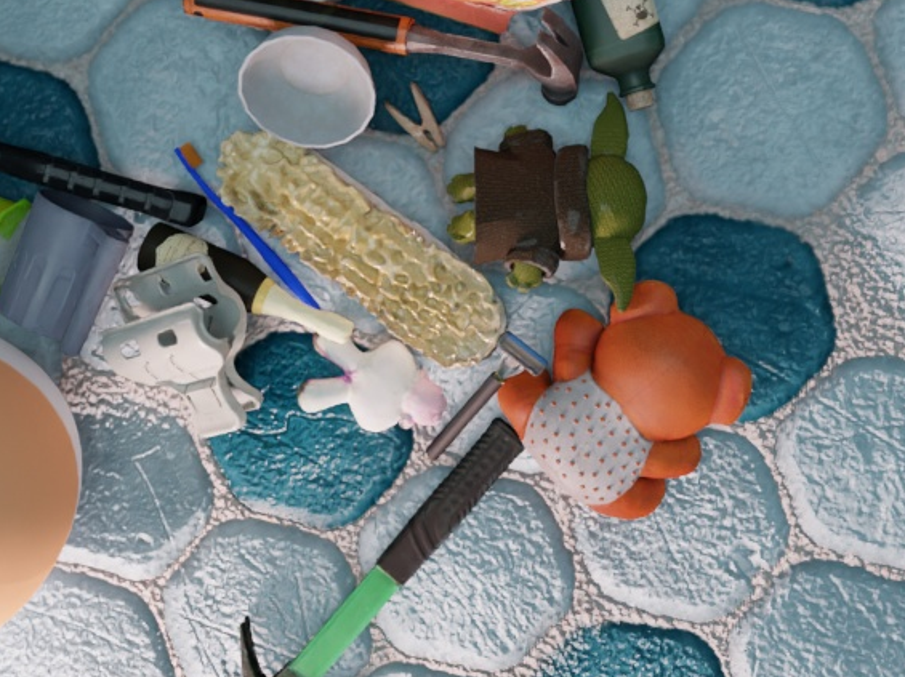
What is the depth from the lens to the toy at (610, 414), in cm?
114.1
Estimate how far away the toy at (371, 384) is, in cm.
119.3
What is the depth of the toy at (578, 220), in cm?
114.3
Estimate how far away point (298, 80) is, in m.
1.11
